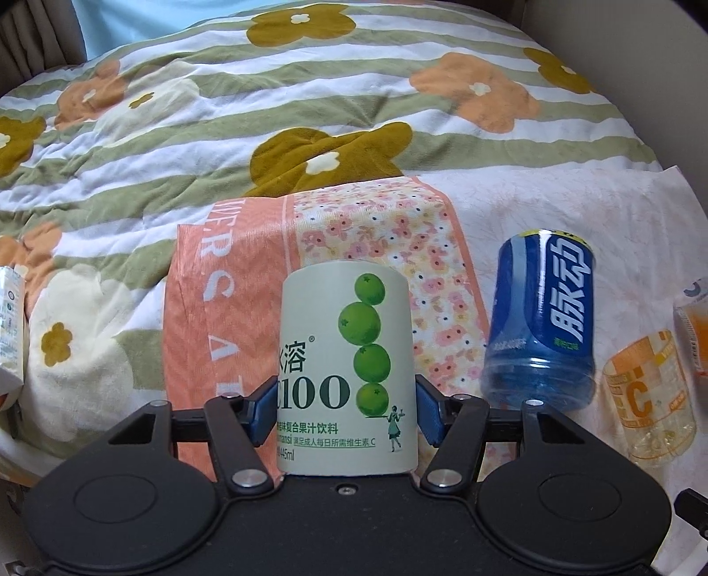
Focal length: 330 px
Operator: Is the green-label cup seen at 348,372 less than 8 cm from the camera?
Robot: No
Operator: Depth estimate for the peach floral cloth seen at 376,230, please. Measure in cm. Digits only.
Robot: 20.7
Operator: Which is at less depth: the point at 449,45 or the point at 274,122?
Robot: point at 274,122
Operator: i need the depth for the point at 571,279
Measure in cm. Digits only.
Robot: 13.6
